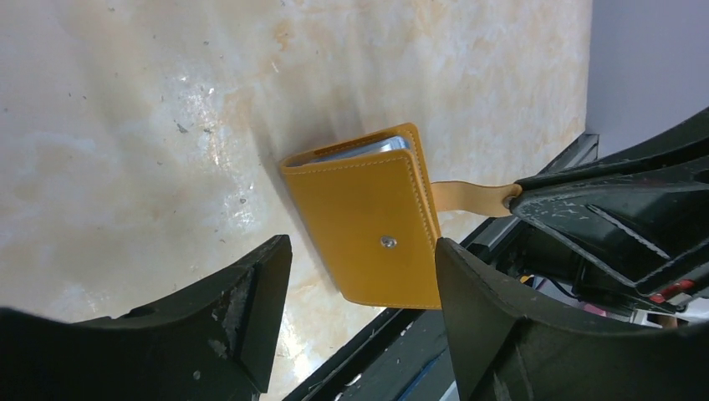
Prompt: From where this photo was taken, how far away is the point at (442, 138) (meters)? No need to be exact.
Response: About 0.30 m.

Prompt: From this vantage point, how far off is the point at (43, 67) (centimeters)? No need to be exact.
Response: About 13 cm.

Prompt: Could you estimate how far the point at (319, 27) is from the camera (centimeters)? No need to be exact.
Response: About 20 cm.

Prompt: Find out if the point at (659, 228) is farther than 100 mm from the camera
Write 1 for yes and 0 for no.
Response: 1

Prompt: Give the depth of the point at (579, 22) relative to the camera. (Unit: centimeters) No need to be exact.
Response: About 48 cm.

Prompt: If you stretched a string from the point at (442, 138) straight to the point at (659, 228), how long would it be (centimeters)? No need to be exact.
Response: About 16 cm.

